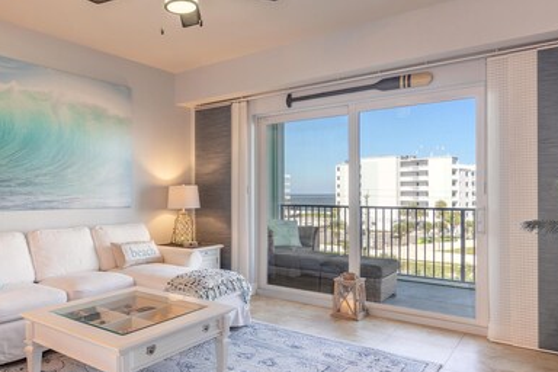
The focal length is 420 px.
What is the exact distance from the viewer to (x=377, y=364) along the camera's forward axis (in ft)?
9.79

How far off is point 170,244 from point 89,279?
1574 millimetres

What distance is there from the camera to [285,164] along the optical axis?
15.7 ft

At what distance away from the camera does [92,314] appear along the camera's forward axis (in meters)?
2.27

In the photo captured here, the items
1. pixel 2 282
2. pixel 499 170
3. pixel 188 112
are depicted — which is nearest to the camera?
pixel 2 282

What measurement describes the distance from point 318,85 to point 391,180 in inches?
46.1

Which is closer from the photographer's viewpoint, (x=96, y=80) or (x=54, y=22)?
(x=54, y=22)

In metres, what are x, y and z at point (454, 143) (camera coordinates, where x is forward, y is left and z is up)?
(3.91, -1.44, 0.36)

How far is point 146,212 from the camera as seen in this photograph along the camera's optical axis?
15.0 feet

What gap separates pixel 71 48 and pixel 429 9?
311 centimetres

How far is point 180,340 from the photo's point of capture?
7.08 ft

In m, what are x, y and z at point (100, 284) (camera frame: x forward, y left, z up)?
(3.09, 1.38, -0.76)

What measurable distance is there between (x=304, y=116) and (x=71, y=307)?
3.04 metres

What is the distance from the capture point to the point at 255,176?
4.88 m

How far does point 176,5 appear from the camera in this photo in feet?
7.44

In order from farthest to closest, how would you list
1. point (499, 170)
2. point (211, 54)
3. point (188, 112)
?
point (188, 112)
point (211, 54)
point (499, 170)

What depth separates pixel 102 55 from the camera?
13.4 ft

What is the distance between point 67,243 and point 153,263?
826mm

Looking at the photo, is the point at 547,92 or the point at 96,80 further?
the point at 96,80

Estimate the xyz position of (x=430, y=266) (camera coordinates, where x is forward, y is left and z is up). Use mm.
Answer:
(4215, -1364, -751)

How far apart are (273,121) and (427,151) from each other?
1.61 metres

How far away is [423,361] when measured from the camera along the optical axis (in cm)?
309
